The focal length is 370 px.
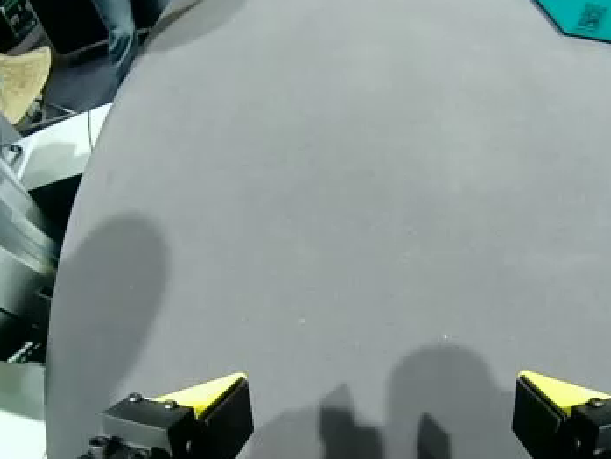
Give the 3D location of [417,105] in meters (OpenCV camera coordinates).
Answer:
(0.104, -0.121, 0.335)

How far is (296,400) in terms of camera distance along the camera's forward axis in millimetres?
229

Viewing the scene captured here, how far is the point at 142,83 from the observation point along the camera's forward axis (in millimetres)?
437

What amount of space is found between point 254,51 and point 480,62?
0.27m

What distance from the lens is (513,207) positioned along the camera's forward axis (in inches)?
10.49

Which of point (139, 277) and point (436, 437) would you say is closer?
point (436, 437)

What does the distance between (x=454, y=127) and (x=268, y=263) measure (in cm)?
20.6

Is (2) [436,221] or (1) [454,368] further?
(2) [436,221]

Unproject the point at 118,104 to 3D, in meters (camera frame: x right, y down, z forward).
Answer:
(-0.253, -0.162, 0.426)

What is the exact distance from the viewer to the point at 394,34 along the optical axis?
1.314 ft

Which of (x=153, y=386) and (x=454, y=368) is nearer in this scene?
(x=454, y=368)

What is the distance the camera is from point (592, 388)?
187mm

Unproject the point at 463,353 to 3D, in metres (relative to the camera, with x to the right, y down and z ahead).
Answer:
(0.103, 0.083, 0.223)

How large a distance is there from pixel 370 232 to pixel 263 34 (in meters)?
0.32

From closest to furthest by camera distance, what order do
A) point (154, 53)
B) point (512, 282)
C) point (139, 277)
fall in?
point (512, 282) → point (139, 277) → point (154, 53)

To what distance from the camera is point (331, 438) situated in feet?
0.70

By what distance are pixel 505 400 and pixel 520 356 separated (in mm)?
33

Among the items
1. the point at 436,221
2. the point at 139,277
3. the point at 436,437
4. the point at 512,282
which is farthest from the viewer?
the point at 139,277

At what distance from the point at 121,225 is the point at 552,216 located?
0.39m

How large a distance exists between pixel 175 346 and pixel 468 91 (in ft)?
1.17

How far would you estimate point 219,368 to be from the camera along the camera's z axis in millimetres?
249

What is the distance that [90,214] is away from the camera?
0.34m

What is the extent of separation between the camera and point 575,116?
302 millimetres
